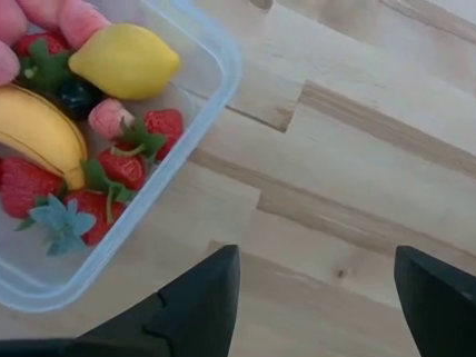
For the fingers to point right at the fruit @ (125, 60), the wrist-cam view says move up.
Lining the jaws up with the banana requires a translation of 171 mm to the left and 30 mm up.
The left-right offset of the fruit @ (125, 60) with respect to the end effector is 108 mm to the left.
